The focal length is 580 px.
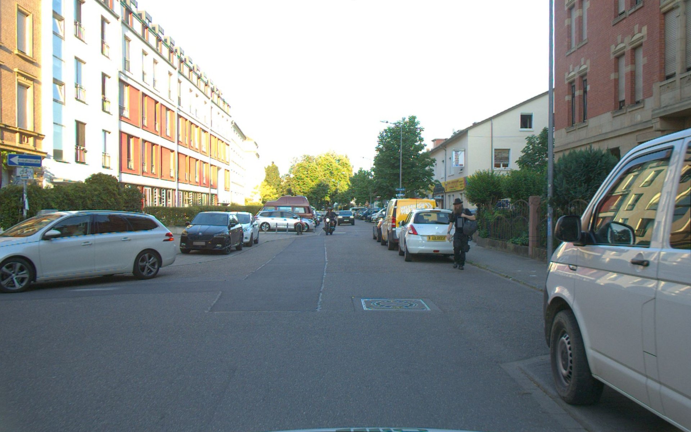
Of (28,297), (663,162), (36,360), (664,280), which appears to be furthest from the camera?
(28,297)

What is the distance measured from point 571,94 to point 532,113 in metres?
20.6

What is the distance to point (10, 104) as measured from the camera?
27352mm

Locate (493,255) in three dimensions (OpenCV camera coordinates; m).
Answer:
(4.39, 1.27, 17.96)

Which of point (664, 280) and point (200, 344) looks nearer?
point (664, 280)

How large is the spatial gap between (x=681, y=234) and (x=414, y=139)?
48382 mm

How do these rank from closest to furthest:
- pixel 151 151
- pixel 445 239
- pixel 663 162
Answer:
1. pixel 663 162
2. pixel 445 239
3. pixel 151 151

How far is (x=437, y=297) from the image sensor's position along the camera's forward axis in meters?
9.65

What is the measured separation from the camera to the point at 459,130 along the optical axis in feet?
186

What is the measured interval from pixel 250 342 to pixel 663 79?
17.8m

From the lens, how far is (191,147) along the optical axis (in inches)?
2403

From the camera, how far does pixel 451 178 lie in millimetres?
56227

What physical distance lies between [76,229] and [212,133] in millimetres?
61748

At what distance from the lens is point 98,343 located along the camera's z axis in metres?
6.48

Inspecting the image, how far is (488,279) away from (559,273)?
7360 millimetres

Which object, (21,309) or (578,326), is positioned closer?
(578,326)

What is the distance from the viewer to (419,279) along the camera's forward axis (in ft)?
39.7

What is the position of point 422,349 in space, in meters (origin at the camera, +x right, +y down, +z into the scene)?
(0.77, 1.41, 6.31)

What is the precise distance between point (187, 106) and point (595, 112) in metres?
43.2

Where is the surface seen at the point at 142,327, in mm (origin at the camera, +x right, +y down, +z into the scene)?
(-2613, 1371, 7273)

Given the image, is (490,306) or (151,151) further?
(151,151)

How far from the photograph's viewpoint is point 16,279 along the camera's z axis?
34.5ft

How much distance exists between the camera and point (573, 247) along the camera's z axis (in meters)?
4.69
